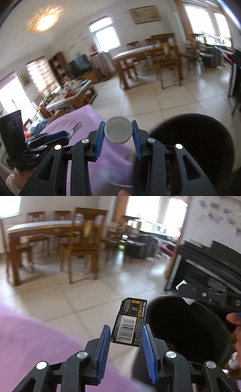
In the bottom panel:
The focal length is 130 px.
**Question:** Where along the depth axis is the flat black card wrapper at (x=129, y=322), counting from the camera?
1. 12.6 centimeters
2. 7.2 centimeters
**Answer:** 1

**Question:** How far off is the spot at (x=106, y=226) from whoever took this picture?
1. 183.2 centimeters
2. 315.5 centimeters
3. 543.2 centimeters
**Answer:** 2

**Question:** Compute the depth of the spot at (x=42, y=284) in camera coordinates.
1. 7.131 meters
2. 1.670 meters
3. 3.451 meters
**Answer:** 2

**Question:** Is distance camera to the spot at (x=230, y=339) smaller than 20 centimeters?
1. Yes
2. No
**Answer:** 2

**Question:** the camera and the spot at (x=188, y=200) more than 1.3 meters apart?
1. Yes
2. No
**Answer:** 1

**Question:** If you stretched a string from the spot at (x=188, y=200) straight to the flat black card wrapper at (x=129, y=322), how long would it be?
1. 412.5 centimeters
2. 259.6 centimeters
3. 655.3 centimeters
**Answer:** 2

